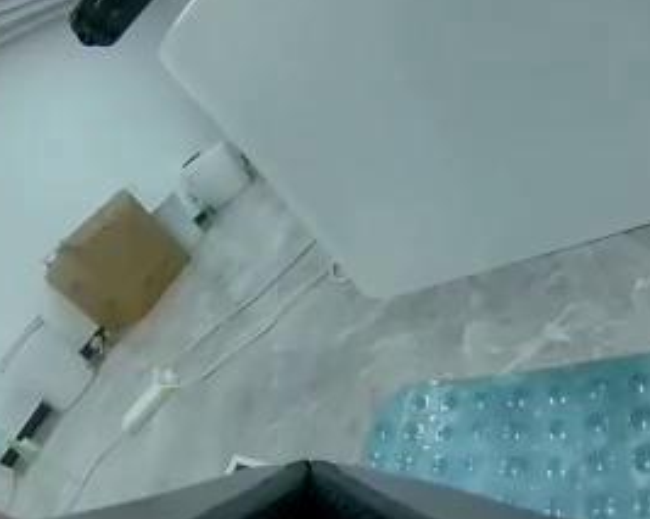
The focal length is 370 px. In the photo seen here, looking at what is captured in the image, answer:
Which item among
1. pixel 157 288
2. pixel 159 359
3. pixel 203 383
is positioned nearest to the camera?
pixel 203 383

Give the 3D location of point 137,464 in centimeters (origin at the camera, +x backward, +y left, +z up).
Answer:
(-82.7, 50.2, -54.1)

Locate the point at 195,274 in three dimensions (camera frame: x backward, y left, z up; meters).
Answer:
(-1.989, 0.724, -0.077)

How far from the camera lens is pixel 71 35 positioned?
9.605 feet

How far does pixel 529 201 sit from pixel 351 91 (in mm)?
281

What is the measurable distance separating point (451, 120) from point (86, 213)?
315.1 centimetres

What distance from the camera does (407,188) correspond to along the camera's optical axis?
1.728 feet

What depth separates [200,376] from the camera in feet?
3.158

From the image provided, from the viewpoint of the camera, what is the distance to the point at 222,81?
1.667 feet

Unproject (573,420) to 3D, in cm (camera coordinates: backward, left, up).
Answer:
(-31.6, -25.7, -16.1)

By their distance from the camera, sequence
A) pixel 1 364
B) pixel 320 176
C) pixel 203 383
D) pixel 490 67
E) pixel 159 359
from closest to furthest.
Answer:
pixel 490 67 → pixel 320 176 → pixel 203 383 → pixel 159 359 → pixel 1 364

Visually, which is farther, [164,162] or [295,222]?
[164,162]

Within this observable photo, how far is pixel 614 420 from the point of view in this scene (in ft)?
0.942

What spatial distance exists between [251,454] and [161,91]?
4.002 metres

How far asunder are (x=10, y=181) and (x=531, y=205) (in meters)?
3.361

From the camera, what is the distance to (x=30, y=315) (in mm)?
2231

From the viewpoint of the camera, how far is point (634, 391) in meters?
0.293

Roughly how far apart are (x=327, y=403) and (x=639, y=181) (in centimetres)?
55.9

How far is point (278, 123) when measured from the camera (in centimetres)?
52.8

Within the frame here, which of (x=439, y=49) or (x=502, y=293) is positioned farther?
(x=502, y=293)

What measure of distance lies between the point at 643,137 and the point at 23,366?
2.468 metres

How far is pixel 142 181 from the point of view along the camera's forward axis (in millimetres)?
3182

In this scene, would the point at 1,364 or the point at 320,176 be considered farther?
the point at 1,364
